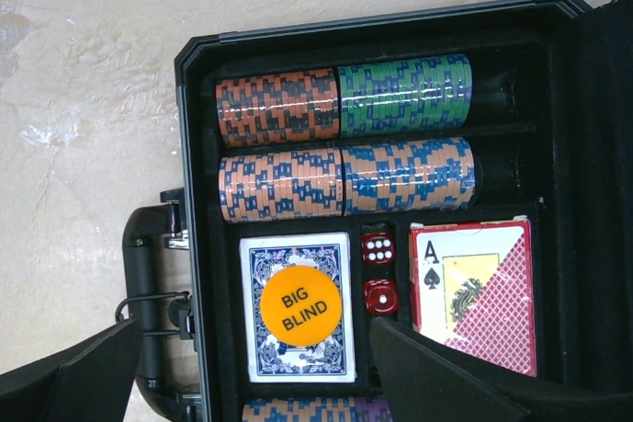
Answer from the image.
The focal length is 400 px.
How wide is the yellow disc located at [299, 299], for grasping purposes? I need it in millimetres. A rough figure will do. 48 mm
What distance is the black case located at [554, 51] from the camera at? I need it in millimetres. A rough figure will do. 205 mm
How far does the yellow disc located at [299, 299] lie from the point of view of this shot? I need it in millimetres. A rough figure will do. 239 mm
